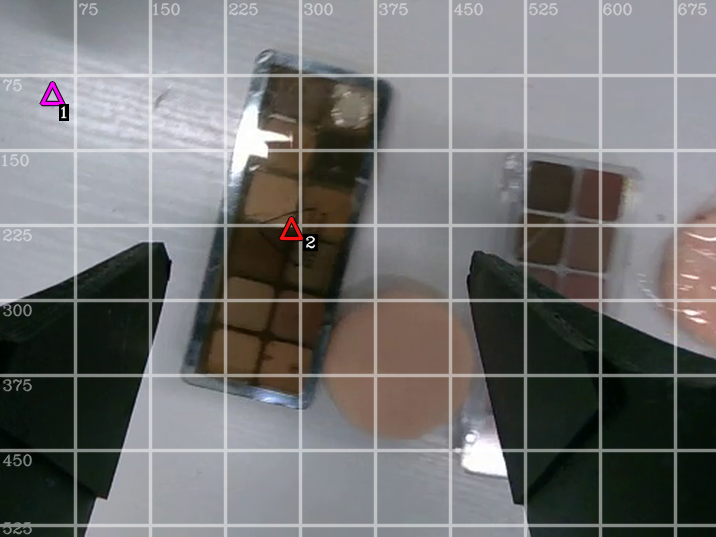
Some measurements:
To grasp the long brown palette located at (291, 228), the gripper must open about 5.1 centimeters.
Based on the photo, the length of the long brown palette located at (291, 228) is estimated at 13.2 centimeters.
